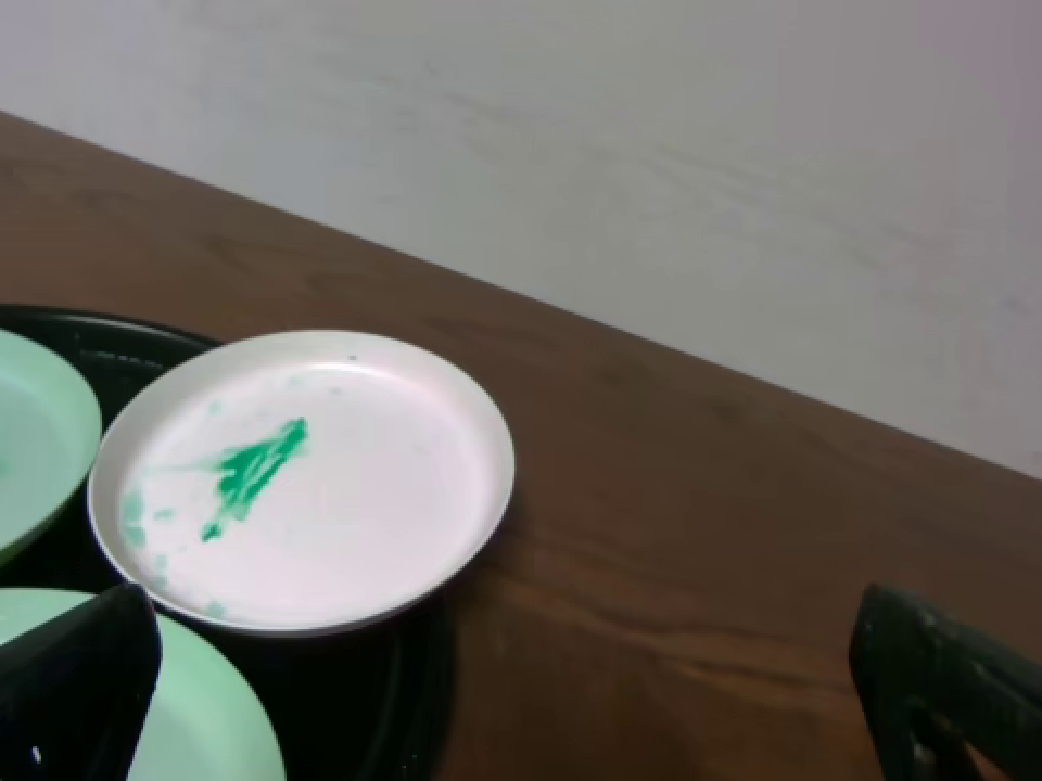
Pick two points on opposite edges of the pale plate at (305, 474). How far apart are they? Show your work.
Physical span ≈ 18.1 cm
Opposite edges: (90, 483), (511, 483)
Span in the image = 511 − 90 = 421 px
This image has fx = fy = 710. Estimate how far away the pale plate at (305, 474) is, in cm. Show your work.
Distance from the camera = focal length × physical span / span in the image = 710 × 18.1 / 421 = 30.5 cm
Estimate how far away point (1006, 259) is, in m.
0.522
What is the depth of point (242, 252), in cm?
54.8
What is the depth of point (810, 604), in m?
0.383
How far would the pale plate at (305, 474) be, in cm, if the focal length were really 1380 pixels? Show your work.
Distance from the camera = focal length × physical span / span in the image = 1380 × 18.1 / 421 = 59.3 cm
